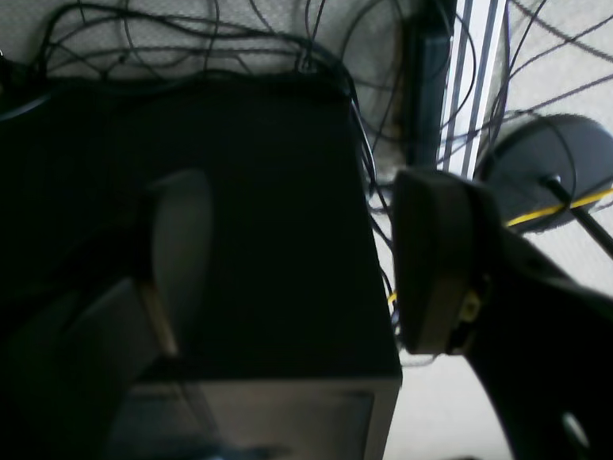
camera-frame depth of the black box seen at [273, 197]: 37.2 centimetres
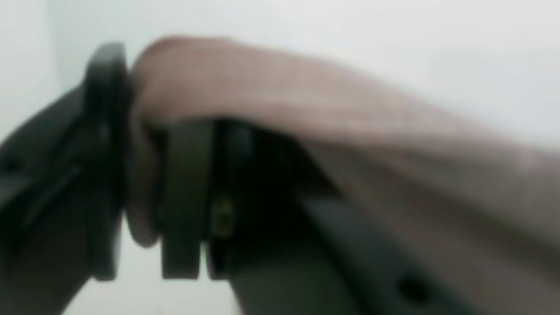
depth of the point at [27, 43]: 63.0 centimetres
